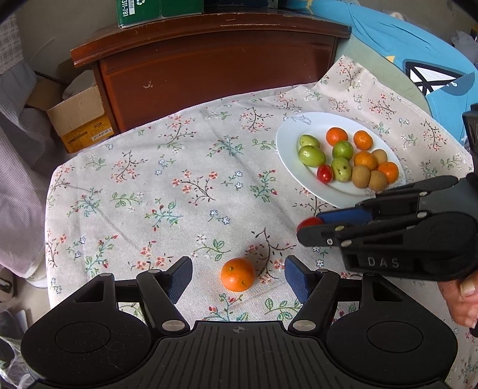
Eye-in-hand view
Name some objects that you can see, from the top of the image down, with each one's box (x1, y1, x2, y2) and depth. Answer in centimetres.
open cardboard box: [47, 85, 114, 153]; 35.3 cm
white plate: [276, 112, 405, 208]; 24.7 cm
orange tangerine: [326, 127, 348, 146]; 28.9 cm
orange tangerine: [353, 130, 373, 151]; 28.9 cm
brown longan fruit: [371, 149, 387, 165]; 27.0 cm
orange tangerine: [353, 151, 378, 171]; 25.9 cm
orange tangerine: [378, 162, 399, 184]; 25.1 cm
brown longan fruit: [351, 165, 371, 189]; 24.6 cm
brown longan fruit: [368, 170, 388, 192]; 24.5 cm
orange tangerine: [220, 258, 256, 292]; 17.8 cm

